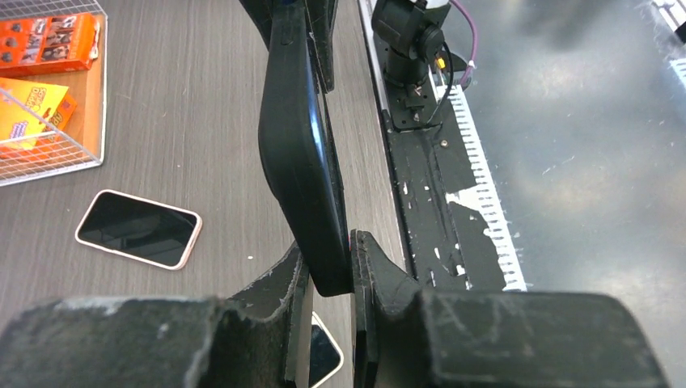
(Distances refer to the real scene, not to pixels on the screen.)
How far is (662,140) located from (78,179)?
0.829 meters

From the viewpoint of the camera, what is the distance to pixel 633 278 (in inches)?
16.47

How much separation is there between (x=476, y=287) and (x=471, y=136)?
21.4 cm

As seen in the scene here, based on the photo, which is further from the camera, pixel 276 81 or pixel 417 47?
pixel 417 47

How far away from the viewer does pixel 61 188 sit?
47.9 centimetres

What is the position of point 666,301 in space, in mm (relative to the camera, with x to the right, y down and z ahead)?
(381, 125, 408)

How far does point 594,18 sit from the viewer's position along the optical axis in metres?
0.591

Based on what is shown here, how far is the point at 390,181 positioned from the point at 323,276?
0.380 metres

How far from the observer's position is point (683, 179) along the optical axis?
0.470m

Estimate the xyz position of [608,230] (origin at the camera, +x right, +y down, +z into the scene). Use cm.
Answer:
(34.0, 4.6, 44.2)

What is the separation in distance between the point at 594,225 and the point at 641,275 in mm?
74

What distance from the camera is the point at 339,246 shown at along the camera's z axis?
103mm

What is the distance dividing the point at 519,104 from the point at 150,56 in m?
0.593

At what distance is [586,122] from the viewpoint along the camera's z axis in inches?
20.02

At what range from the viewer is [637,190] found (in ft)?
1.522

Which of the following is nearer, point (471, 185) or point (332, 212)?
point (332, 212)

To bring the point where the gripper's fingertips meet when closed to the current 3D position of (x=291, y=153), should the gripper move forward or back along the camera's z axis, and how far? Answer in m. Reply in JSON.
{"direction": "back", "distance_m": 0.066}

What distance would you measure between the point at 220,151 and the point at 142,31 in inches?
11.56

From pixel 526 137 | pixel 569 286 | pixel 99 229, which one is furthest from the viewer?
pixel 526 137

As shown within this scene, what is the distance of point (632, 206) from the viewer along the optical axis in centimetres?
45.5

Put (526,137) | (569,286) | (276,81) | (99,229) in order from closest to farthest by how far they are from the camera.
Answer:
(276,81) → (569,286) → (99,229) → (526,137)

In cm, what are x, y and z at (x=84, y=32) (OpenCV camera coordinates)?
(-40.9, -25.7, 54.8)

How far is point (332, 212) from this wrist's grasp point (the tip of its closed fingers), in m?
0.056

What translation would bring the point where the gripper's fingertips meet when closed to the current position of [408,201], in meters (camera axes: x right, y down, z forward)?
(0.090, -0.009, 0.316)

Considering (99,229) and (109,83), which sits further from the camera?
(109,83)

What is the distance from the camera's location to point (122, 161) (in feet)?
1.626

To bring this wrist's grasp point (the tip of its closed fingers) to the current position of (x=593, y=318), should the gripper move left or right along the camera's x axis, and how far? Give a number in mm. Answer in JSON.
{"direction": "right", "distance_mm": 28}
